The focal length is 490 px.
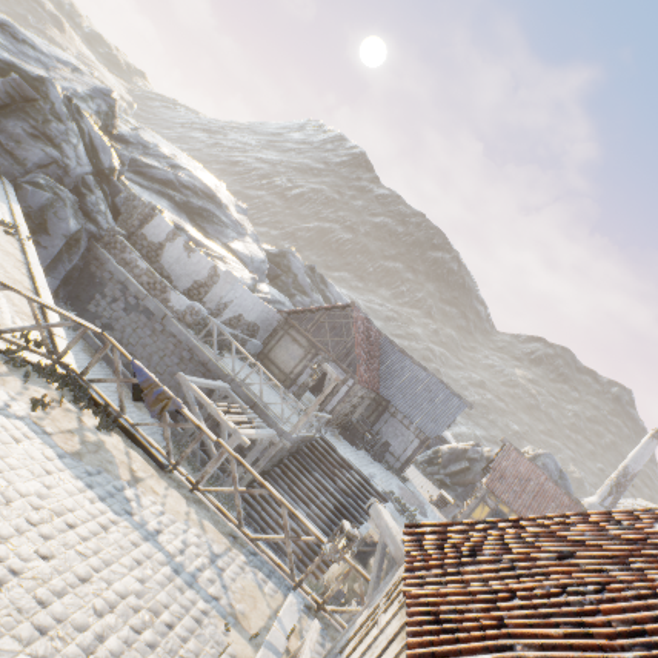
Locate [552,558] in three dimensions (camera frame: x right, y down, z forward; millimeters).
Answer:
(2665, 2716, 5716)

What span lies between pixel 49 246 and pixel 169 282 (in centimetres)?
515

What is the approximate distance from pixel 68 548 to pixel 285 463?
15240 mm

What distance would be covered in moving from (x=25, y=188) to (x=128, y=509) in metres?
18.7

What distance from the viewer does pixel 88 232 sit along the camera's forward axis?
24536 mm

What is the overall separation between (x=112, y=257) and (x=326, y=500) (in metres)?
15.3

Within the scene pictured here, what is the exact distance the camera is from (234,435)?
17.0 m

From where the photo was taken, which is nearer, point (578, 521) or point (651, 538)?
point (651, 538)

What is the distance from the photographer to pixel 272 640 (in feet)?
27.3

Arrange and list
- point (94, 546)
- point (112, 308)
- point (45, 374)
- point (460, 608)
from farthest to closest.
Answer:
point (112, 308), point (45, 374), point (94, 546), point (460, 608)

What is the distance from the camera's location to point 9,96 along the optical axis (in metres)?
23.1

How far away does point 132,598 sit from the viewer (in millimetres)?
7141

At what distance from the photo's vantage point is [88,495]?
8.35m

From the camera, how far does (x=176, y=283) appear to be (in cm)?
2455

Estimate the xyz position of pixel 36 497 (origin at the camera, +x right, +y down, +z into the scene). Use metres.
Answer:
(-4.14, 2.39, 7.54)

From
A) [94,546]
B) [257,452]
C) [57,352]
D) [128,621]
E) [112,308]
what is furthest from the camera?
[112,308]

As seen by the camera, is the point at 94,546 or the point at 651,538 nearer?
the point at 651,538

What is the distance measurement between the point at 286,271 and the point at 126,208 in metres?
20.3

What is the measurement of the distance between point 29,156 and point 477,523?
2439 cm

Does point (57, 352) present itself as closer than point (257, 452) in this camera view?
Yes

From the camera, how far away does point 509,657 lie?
3.86 m

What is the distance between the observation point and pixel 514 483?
93.6ft

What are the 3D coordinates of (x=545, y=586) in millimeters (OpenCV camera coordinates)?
(2245, 2653, 5001)
